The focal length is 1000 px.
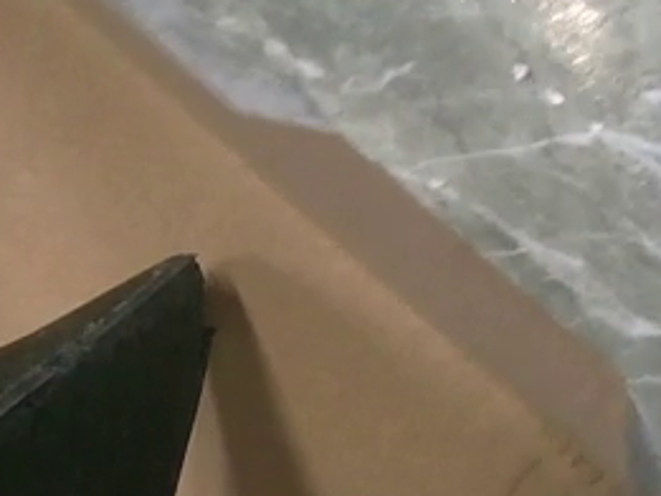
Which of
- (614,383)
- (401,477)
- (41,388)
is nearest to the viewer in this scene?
(41,388)

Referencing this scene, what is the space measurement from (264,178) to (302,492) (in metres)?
0.05

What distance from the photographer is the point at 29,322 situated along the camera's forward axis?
168mm

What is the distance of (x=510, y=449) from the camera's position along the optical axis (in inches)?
5.56

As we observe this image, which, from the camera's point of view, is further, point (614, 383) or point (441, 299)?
point (614, 383)

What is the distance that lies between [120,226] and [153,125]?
1.7 cm

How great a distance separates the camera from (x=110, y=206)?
0.16 m

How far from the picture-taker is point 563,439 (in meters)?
0.14

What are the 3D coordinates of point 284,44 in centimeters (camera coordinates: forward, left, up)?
(26.5, 1.2, 5.4)

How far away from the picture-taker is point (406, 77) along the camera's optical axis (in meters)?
0.26

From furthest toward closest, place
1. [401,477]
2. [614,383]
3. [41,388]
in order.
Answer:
1. [614,383]
2. [401,477]
3. [41,388]

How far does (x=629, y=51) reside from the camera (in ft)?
0.78

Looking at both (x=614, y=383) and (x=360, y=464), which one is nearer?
(x=360, y=464)

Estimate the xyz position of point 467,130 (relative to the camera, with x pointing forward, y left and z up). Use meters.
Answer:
(0.251, -0.035, 0.030)

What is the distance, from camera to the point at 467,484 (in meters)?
0.14

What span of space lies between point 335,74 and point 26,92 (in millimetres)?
108

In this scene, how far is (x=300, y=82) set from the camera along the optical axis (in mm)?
263

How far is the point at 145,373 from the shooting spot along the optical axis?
131 millimetres

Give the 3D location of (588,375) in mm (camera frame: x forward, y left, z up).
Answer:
(228, -60, -30)

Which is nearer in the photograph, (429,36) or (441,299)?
(441,299)

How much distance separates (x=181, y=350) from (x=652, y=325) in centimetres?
13.6

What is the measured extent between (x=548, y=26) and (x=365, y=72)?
0.160 ft

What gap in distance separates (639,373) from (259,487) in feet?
0.39
